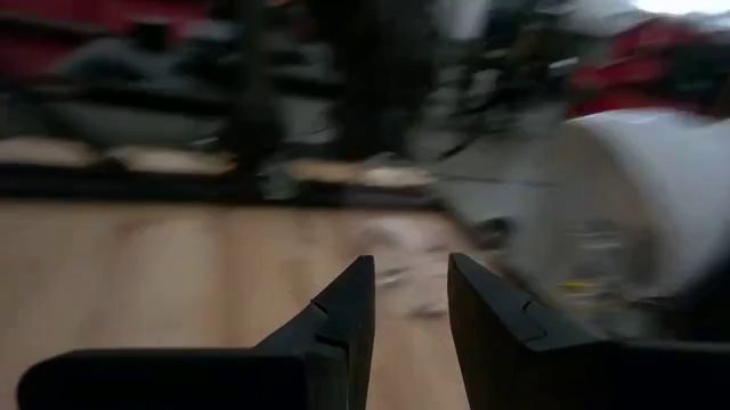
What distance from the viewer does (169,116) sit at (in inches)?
31.09

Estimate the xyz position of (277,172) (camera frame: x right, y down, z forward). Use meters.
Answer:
(-0.151, -0.056, 0.619)

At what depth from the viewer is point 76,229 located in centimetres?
44.1

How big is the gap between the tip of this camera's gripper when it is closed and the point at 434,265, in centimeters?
45.9

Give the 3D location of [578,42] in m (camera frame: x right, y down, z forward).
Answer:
(2.257, -1.756, 3.956)

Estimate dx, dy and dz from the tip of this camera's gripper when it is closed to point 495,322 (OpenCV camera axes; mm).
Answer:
(13, 3, -41)

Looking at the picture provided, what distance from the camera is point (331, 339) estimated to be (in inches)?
2.40

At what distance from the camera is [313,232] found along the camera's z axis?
555mm

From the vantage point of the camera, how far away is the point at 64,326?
13.01 inches

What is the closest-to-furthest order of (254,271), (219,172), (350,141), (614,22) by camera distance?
(350,141) < (254,271) < (219,172) < (614,22)

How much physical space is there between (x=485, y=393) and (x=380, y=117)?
32.0 centimetres

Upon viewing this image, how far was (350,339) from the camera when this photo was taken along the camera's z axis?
6.5 centimetres

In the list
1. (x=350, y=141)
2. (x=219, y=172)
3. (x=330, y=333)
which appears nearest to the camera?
(x=330, y=333)

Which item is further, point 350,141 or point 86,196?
point 86,196

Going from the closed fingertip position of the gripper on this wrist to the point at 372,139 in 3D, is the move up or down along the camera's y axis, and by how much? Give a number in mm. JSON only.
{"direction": "up", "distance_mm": 84}

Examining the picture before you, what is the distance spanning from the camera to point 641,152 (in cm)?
21.6

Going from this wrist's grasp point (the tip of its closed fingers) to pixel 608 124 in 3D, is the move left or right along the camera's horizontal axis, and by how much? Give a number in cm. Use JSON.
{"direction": "right", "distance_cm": 13.9}

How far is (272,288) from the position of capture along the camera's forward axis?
17.12 inches

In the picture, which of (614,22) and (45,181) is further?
(614,22)

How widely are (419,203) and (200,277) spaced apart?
16.05 inches

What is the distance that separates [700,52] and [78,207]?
3.473m

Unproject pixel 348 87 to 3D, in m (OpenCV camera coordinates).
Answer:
(-0.020, -0.118, 0.367)

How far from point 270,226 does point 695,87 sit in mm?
3167

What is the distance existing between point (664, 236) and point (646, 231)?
0.75 inches

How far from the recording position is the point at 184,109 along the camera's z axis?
0.791 metres

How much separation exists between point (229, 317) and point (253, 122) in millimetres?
258

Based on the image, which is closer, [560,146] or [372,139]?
[560,146]
